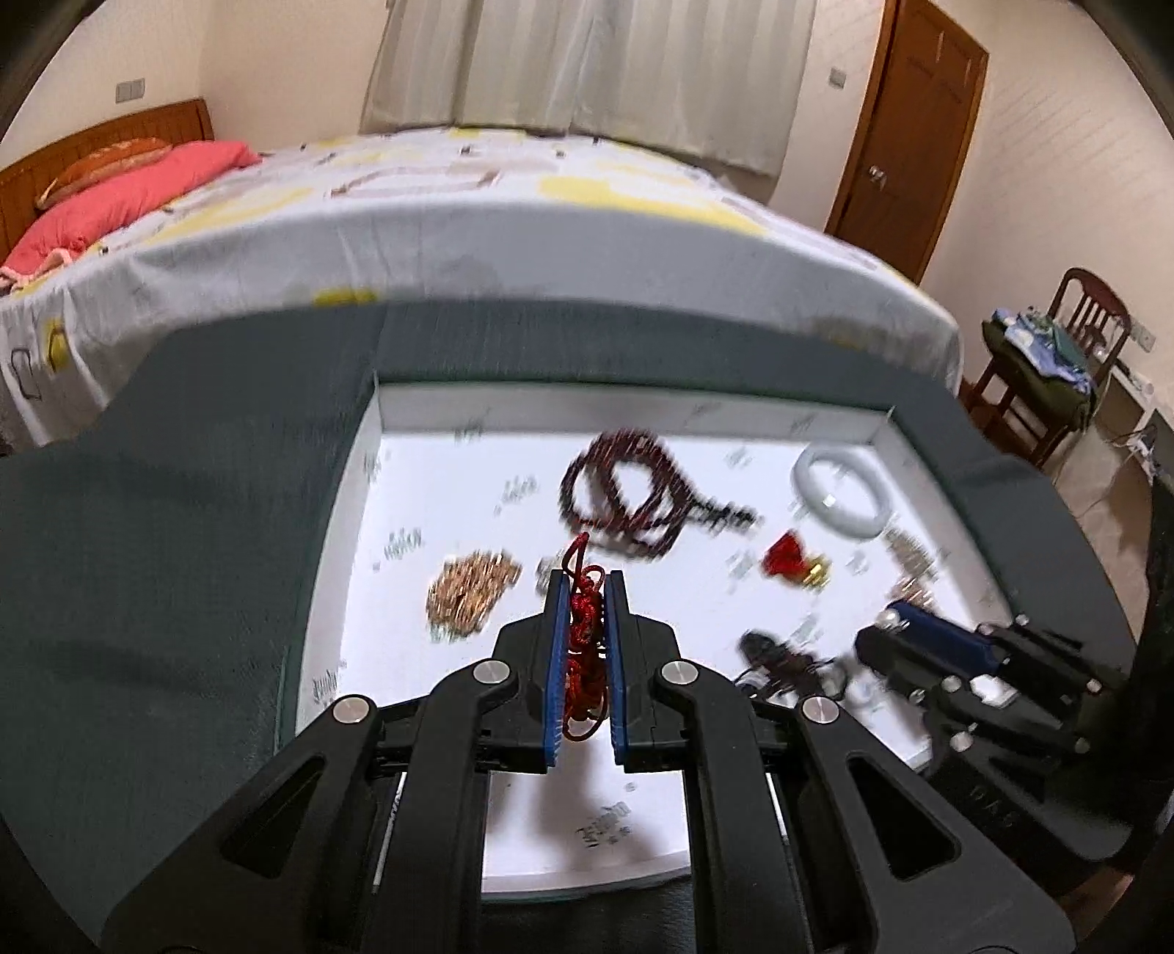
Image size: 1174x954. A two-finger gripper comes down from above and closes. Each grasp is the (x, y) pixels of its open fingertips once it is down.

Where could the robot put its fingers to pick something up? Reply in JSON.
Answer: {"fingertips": [[736, 549], [848, 572]]}

